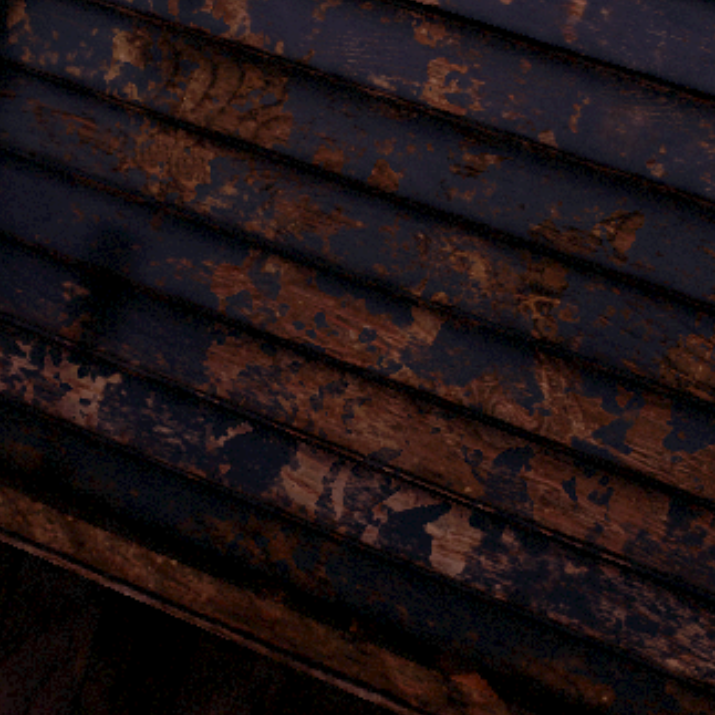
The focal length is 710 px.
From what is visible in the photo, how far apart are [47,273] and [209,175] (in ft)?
1.69

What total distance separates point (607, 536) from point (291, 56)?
4.49 ft

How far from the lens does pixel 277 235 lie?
171 centimetres

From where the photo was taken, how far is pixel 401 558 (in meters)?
1.82

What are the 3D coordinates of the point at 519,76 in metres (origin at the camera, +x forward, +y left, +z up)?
(1.56, -0.37, 0.64)

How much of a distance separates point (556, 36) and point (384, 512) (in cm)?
120

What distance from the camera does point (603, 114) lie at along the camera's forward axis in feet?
5.07

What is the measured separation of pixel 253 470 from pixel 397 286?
61cm

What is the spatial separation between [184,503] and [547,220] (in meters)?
1.17

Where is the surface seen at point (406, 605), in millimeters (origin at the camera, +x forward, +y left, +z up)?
(1857, -124, -621)

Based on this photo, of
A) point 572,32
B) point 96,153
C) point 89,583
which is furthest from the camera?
point 89,583

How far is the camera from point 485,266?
5.44 feet

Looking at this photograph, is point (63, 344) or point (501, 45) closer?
point (501, 45)

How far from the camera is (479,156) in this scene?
1.61 meters

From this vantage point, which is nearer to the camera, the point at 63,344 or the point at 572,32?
the point at 572,32

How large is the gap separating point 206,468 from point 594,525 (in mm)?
973

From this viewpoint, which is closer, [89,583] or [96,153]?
[96,153]

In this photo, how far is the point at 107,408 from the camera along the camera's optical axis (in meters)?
1.89

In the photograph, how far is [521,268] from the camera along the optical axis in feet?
5.40

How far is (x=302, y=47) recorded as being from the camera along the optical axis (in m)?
1.62

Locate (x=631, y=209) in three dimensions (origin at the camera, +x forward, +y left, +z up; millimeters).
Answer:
(1578, -623, 340)

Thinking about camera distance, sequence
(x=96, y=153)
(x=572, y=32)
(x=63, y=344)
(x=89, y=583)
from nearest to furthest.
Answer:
1. (x=572, y=32)
2. (x=96, y=153)
3. (x=63, y=344)
4. (x=89, y=583)

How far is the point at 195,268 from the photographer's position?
69.8 inches
